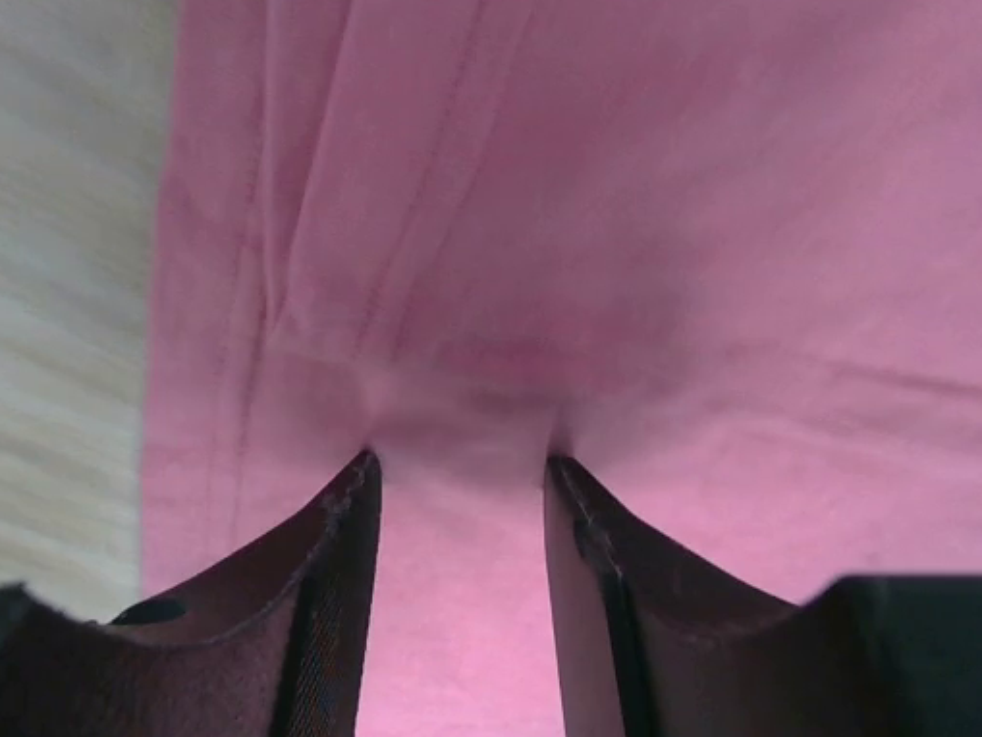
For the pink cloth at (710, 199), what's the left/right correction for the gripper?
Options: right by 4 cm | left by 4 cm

right by 4 cm

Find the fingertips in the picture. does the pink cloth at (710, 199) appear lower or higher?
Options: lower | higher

higher

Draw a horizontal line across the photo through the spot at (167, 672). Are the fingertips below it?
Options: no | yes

no

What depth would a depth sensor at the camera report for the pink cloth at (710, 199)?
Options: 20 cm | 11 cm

11 cm

